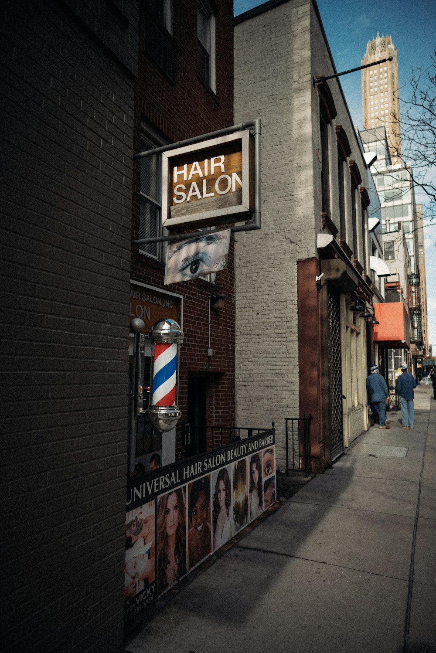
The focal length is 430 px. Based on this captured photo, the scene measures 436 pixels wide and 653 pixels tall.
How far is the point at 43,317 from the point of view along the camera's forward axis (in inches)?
100

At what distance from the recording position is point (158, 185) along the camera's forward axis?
22.1ft

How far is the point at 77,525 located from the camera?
2701mm

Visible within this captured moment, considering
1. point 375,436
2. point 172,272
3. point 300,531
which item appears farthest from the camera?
point 375,436

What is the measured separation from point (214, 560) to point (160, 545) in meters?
1.03

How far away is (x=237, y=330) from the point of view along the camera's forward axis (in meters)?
9.50

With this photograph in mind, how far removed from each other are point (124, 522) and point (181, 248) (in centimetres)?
241

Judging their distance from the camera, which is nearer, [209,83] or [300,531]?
[300,531]

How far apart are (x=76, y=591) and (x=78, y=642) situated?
0.32 m

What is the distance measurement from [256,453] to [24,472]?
3783 millimetres

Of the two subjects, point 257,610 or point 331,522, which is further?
point 331,522

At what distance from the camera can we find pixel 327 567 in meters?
4.30

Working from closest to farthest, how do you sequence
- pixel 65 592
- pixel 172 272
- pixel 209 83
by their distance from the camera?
pixel 65 592 < pixel 172 272 < pixel 209 83

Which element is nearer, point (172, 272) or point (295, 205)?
point (172, 272)

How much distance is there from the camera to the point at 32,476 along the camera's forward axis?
2.40 meters

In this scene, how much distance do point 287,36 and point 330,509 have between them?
9515 millimetres

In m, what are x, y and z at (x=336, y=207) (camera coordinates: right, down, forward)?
(3.02, -3.03, 11.07)

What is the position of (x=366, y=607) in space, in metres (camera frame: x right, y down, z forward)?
(1.23, 2.32, 3.58)

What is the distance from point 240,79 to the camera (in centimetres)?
1003

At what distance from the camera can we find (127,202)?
342 cm

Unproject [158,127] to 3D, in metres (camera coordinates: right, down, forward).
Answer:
(-0.90, -3.02, 6.58)

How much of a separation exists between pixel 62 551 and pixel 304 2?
11.0 meters

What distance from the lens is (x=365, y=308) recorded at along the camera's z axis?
13062mm
